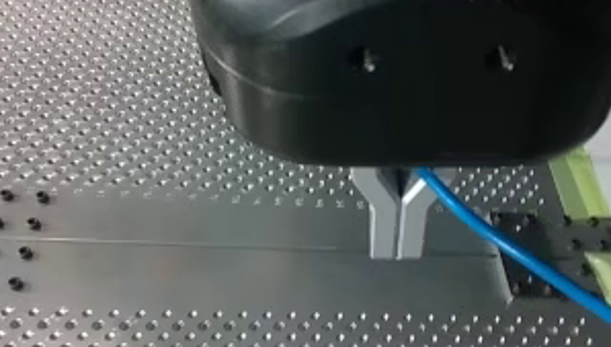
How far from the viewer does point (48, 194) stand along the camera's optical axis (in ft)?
1.90

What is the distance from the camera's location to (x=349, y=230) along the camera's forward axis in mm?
580

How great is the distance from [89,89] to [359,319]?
37.5 centimetres

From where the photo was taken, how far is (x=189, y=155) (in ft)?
2.06

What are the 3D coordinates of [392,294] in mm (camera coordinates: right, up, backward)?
(76, -106, -538)

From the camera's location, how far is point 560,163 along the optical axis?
66.9cm

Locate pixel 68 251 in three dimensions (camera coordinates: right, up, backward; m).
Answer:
(-0.198, -0.066, -0.538)

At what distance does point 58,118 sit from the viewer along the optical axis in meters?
0.64

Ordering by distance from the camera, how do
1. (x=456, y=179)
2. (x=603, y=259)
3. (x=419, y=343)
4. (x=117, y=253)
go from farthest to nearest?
(x=456, y=179), (x=603, y=259), (x=117, y=253), (x=419, y=343)

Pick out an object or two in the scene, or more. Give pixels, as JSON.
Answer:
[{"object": "cable", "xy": [566, 292]}]

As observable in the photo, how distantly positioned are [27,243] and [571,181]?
532 mm

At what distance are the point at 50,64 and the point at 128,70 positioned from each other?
0.260 ft

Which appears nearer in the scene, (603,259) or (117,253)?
(117,253)

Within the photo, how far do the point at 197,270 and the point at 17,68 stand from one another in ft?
1.04

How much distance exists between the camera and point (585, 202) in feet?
2.08

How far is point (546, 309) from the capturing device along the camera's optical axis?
542mm

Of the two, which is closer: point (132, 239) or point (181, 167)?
point (132, 239)

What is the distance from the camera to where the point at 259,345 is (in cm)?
49.4
